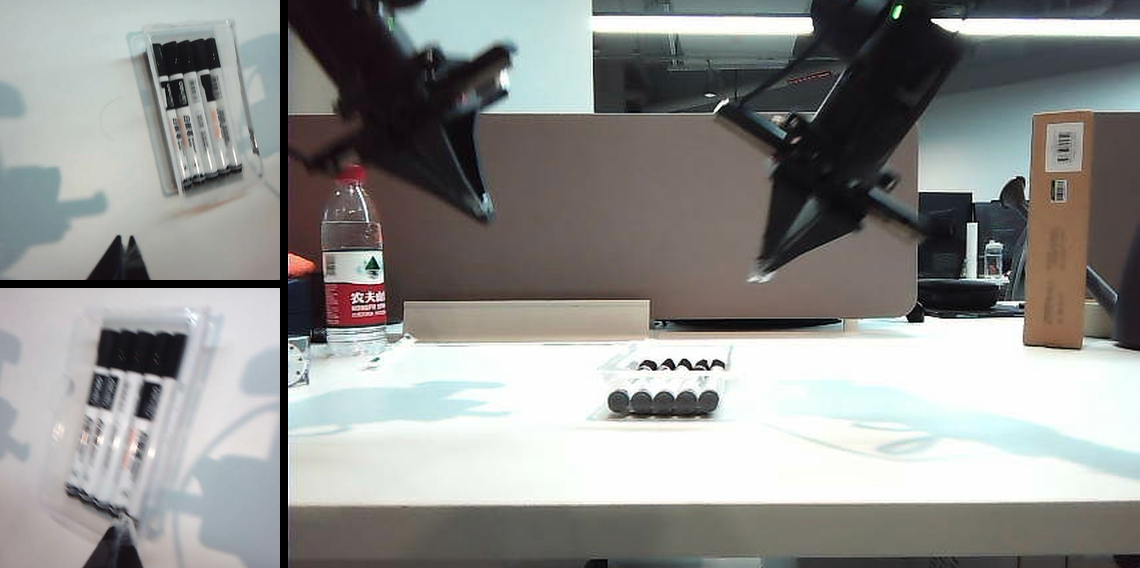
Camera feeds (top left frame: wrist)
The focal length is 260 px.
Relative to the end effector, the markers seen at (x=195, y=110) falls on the right.
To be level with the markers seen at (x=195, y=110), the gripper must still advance 7 inches.
